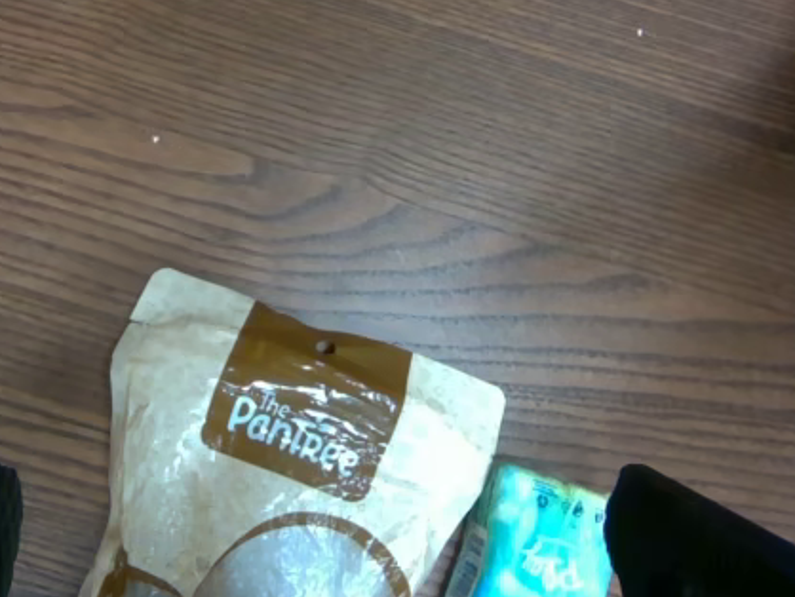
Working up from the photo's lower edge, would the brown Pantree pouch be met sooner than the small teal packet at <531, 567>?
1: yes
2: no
2: no
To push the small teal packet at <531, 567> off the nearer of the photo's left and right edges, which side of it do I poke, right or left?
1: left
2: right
1: left
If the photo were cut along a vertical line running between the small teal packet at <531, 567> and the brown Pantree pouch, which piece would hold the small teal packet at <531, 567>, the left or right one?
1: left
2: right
2: right
